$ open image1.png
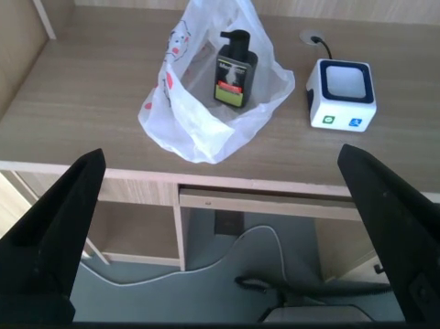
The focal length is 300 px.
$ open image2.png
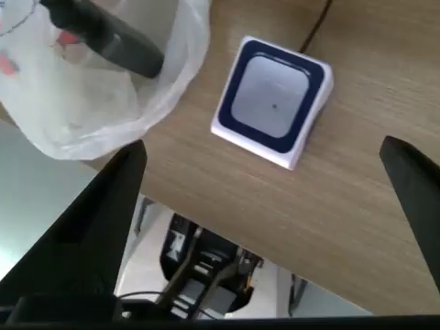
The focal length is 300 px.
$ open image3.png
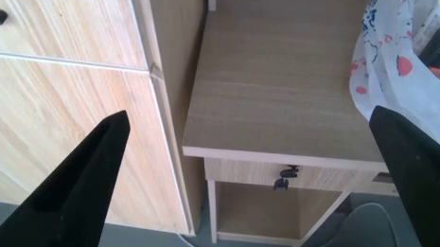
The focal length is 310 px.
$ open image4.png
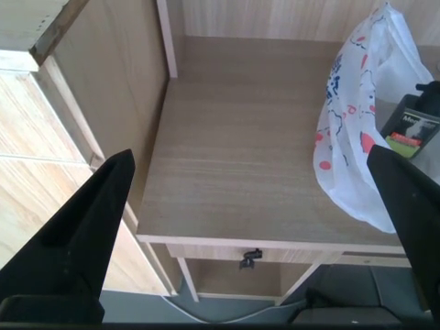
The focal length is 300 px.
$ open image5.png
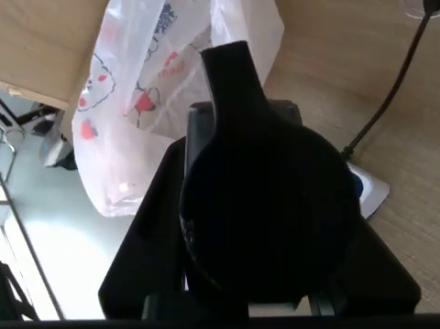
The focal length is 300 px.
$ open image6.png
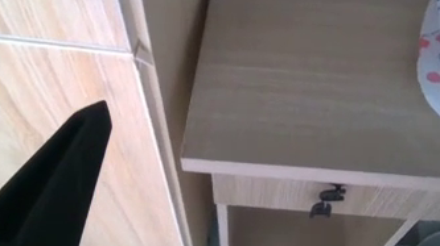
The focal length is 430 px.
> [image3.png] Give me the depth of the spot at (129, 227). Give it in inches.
The depth at the spot at (129, 227) is 42.7 in.
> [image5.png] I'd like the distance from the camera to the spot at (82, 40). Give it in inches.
The spot at (82, 40) sits 24.3 in from the camera.
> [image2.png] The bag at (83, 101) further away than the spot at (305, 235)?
yes
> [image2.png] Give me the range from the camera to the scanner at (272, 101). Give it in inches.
The range from the camera to the scanner at (272, 101) is 10.7 in.
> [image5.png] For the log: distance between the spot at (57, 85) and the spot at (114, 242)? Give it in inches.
The distance from the spot at (57, 85) to the spot at (114, 242) is 48.2 in.
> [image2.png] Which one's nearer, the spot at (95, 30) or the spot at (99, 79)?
Between the spot at (95, 30) and the spot at (99, 79), the one closer to the camera is the spot at (95, 30).
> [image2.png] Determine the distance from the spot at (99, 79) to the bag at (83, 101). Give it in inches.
The spot at (99, 79) and the bag at (83, 101) are 1.5 in apart.
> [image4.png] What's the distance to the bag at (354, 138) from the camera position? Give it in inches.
The camera sees the bag at (354, 138) at a depth of 16.1 in.
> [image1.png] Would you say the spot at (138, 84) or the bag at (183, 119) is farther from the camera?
Of the spot at (138, 84) and the bag at (183, 119), the one farther from the camera is the spot at (138, 84).
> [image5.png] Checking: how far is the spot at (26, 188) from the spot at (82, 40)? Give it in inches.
distance from the spot at (26, 188) to the spot at (82, 40) is roughly 92.5 in
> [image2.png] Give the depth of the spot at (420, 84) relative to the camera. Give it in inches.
The spot at (420, 84) lies at roughly 11.0 in from the camera.
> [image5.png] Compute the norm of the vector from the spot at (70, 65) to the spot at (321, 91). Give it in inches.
The segment joining the spot at (70, 65) and the spot at (321, 91) has a length of 21.7 in.
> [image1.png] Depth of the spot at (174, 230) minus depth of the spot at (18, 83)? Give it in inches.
The distance from the camera to the spot at (174, 230) exceeds that to the spot at (18, 83) by 18.3 in.
